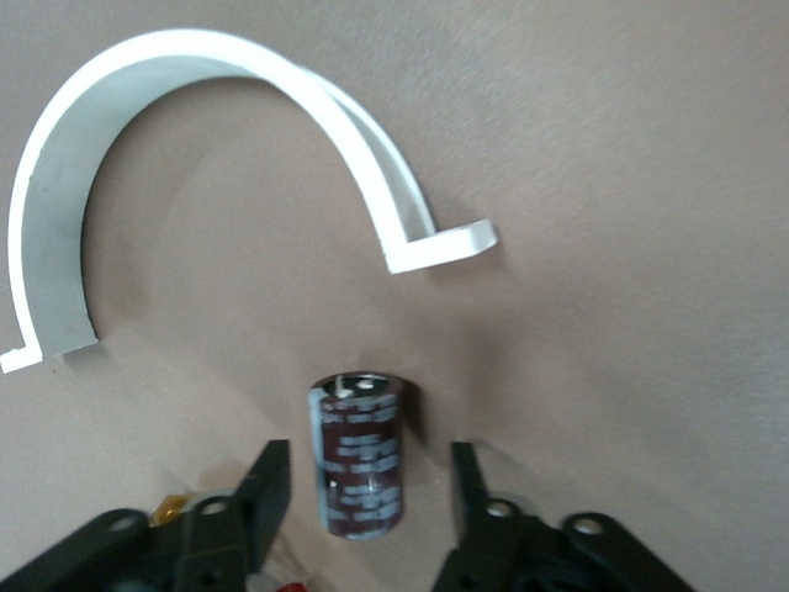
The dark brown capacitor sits 2 centimetres from the gripper's fingertips.
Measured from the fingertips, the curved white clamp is 16 centimetres away.
